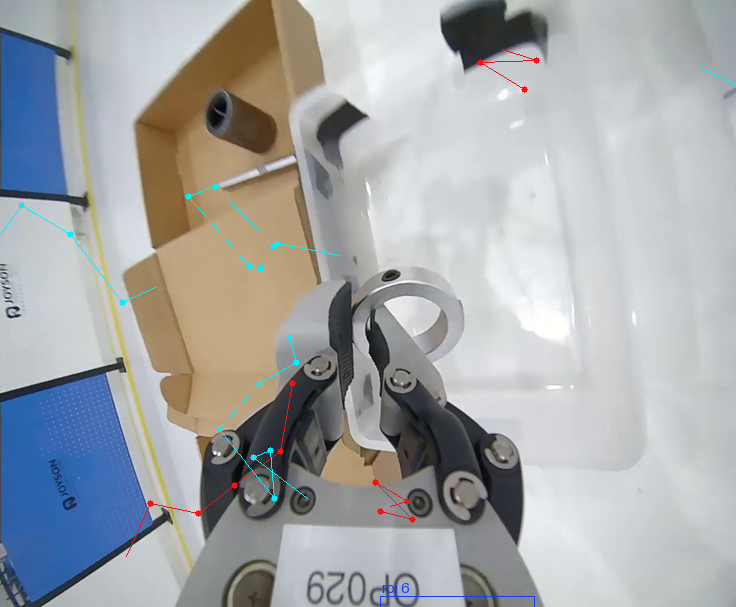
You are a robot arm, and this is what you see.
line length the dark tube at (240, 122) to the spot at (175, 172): 22.8 cm
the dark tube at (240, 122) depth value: 30.8 cm
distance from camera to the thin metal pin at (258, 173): 36.5 cm
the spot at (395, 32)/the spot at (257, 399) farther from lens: the spot at (257, 399)
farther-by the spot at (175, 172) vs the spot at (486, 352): 19.0 cm
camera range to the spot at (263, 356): 34.9 cm
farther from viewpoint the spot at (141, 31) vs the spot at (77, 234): the spot at (77, 234)
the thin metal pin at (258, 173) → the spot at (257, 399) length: 29.9 cm
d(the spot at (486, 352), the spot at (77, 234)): 323.5 cm
